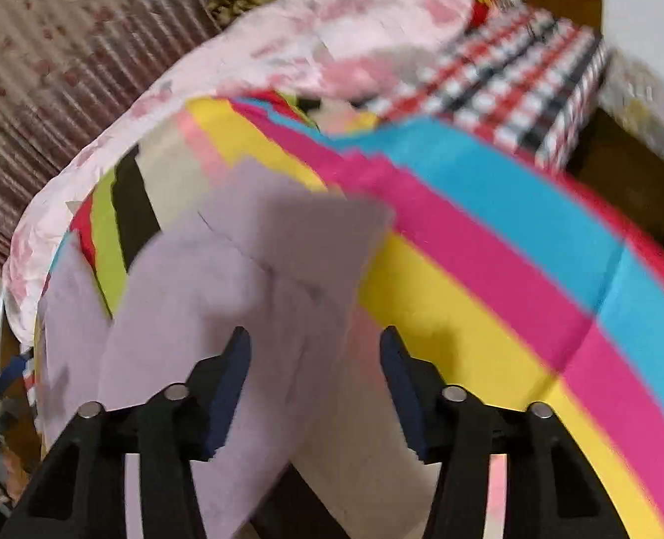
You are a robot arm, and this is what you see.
Between the point at (x=170, y=284) and the point at (x=249, y=128), the more distant from the lens is the point at (x=249, y=128).
Relative to the camera, the point at (x=317, y=504) sits at a depth of 13.4cm.
The distance from the camera to the point at (x=282, y=453) is 14.9cm.
Between the point at (x=394, y=47) and the point at (x=144, y=198), the one that comes first in depth is the point at (x=144, y=198).
The point at (x=325, y=94) sits 48.2cm from the camera.
In the real scene, the point at (x=325, y=94) and the point at (x=170, y=284) are separated by 43.3cm, point to point.
